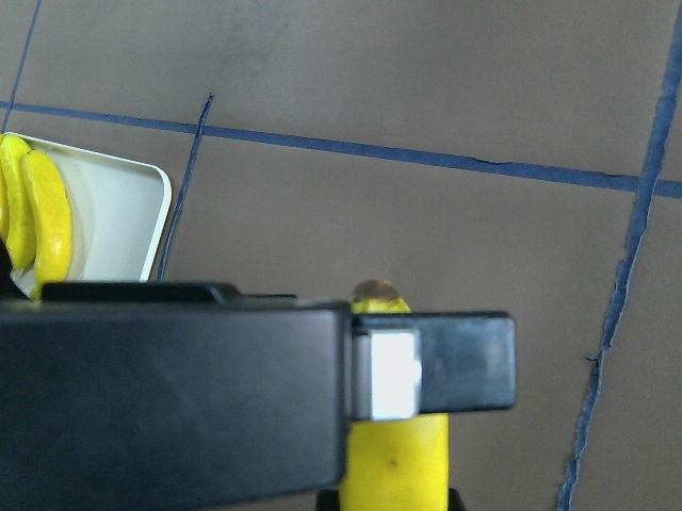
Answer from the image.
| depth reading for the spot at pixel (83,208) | 57.7 cm |
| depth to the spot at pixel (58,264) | 55.6 cm |
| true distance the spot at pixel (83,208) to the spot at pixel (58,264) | 7.1 cm |
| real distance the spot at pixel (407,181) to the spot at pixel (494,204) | 7.0 cm |
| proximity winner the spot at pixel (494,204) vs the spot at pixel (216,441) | the spot at pixel (216,441) |
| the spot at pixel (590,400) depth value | 29.8 cm |
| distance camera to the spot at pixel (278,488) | 7.3 cm |
